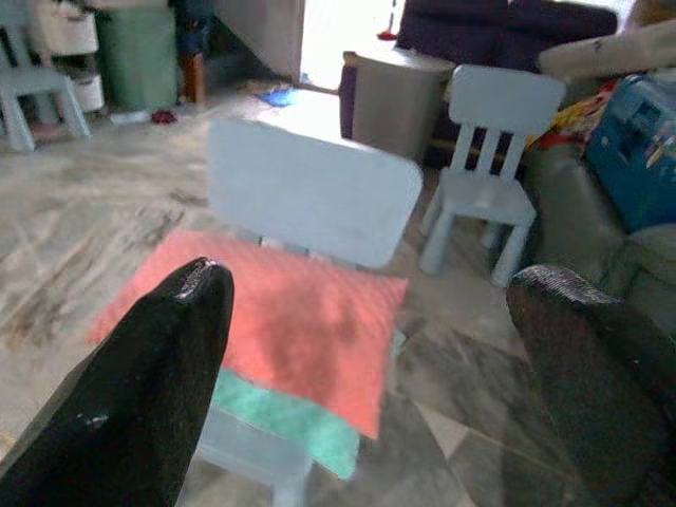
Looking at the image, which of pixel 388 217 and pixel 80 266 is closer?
pixel 388 217

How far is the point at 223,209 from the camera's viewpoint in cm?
76.0

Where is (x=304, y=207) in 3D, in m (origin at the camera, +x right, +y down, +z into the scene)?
(-0.060, -0.069, 0.717)

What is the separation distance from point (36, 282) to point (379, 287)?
3.610 ft

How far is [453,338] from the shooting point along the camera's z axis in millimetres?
1247

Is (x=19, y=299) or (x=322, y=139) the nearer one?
(x=322, y=139)

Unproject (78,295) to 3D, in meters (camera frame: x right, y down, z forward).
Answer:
(-0.740, 0.128, 1.218)

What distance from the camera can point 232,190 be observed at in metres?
0.742

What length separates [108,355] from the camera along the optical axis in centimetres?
6.4

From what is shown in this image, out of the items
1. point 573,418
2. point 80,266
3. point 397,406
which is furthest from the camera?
point 80,266

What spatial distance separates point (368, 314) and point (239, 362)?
0.190 metres

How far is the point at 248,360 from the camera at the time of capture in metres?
0.575

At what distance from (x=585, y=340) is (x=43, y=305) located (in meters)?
1.395

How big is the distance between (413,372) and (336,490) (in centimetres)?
37.0

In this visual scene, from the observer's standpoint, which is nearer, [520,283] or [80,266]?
[520,283]

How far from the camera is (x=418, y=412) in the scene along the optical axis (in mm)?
1030

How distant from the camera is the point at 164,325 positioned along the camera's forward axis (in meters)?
0.070

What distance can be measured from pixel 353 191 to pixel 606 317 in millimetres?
621

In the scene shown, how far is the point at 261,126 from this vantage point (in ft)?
2.271

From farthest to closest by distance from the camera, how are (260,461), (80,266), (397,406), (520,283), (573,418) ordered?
1. (80,266)
2. (397,406)
3. (260,461)
4. (520,283)
5. (573,418)

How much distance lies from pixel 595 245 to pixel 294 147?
2.320 feet

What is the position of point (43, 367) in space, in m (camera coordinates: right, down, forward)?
(-0.697, 0.275, 1.013)

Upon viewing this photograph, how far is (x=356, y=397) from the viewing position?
56.2 centimetres
